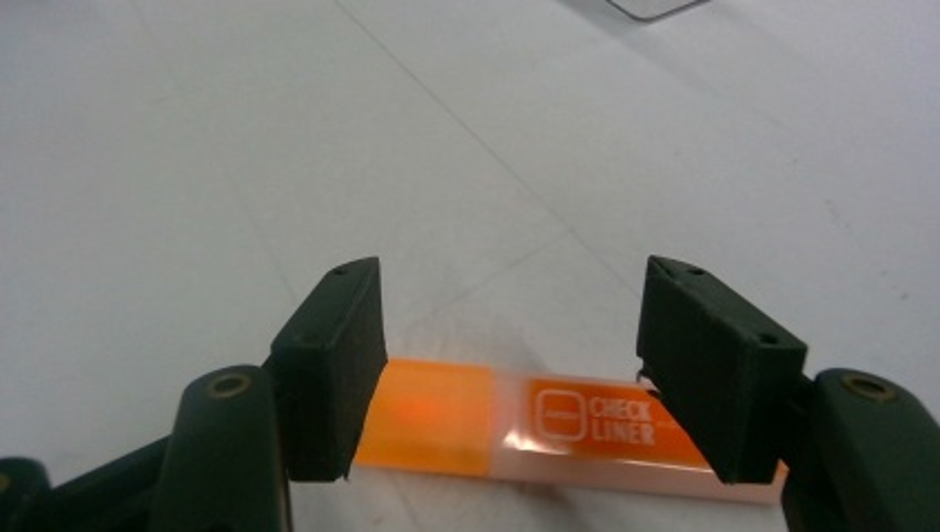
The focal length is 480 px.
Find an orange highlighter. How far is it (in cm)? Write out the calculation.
Location: (464, 420)
Endpoints: (568, 484), (578, 378)
Size in the image = sqrt((578 - 568)^2 + (484 - 378)^2) = 106 px
Real size ≈ 2.6 cm
Depth = focal length * real size / size in the image = 480 * 2.6 / 106 = 11.8 cm
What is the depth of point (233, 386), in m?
0.065
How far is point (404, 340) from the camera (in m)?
0.149
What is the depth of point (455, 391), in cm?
12.2
